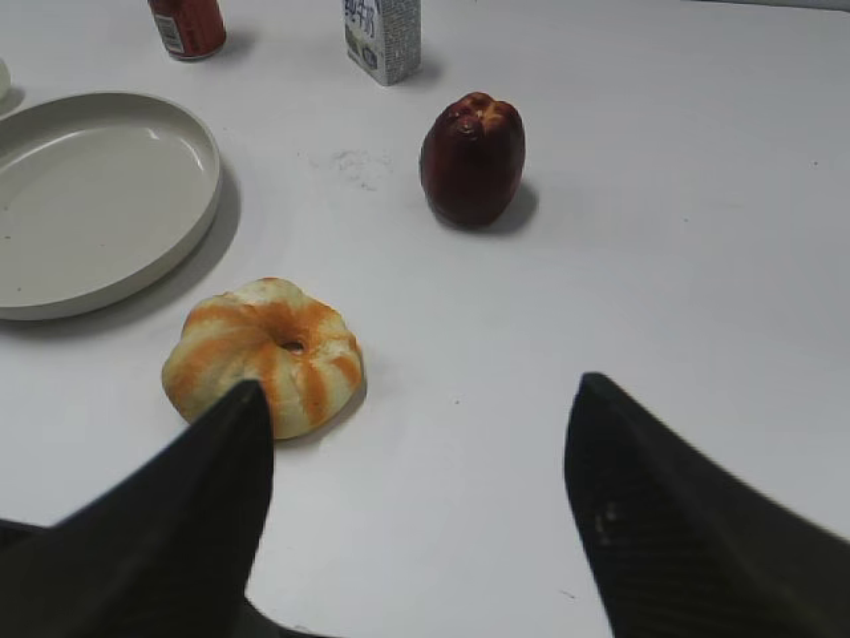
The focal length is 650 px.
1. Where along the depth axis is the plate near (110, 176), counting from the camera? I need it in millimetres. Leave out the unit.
487
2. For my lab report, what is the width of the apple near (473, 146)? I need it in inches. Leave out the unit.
2.7
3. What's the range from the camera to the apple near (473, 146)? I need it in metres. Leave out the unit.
0.404
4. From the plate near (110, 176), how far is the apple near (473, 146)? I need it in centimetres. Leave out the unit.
27.6
